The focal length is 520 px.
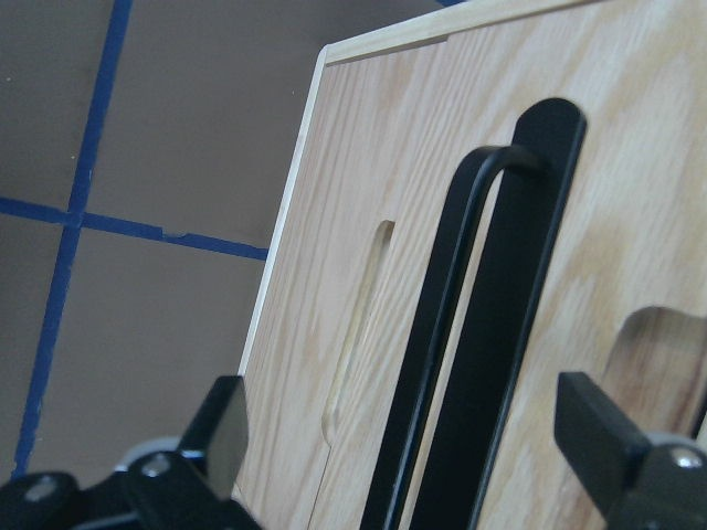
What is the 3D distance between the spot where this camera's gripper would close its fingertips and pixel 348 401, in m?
0.110

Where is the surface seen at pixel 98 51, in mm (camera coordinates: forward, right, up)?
(317, -162, 130)

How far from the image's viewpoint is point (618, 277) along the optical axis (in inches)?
5.92

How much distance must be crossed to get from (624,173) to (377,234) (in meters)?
0.136

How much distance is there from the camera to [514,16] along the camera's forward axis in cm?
20.9

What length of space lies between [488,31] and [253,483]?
30.7 centimetres

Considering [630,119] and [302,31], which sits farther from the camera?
[302,31]

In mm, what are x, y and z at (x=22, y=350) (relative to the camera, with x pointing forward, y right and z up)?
(337, -222, -57)

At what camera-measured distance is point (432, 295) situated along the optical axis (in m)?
0.168

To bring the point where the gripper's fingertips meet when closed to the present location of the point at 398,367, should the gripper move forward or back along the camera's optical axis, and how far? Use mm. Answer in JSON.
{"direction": "forward", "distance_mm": 73}

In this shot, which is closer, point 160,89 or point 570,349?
point 570,349

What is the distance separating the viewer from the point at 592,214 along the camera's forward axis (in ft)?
0.526

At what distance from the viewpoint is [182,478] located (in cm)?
9.6

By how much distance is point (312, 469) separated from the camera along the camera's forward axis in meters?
0.285

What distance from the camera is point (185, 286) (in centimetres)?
37.7

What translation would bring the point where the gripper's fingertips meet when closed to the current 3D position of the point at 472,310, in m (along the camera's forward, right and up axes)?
(0.029, 0.028, 0.021)

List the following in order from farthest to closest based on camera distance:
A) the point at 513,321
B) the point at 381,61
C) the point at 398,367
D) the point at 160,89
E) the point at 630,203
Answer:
the point at 160,89 → the point at 381,61 → the point at 398,367 → the point at 513,321 → the point at 630,203

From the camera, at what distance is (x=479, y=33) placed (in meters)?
0.224

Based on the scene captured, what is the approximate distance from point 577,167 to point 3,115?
1.036ft

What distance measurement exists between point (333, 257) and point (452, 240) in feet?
0.492

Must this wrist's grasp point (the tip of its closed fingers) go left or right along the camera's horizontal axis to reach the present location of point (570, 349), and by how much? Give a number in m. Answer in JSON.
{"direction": "right", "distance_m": 0.053}

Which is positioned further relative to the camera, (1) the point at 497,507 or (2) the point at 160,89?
(2) the point at 160,89

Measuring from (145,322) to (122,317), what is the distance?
1.6cm

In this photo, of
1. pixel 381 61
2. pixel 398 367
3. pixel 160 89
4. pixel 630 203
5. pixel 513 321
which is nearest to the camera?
pixel 630 203

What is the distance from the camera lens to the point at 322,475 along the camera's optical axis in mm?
275

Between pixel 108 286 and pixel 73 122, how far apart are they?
10.9cm

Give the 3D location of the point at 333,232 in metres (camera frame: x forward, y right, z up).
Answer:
(0.312, -0.018, 0.019)
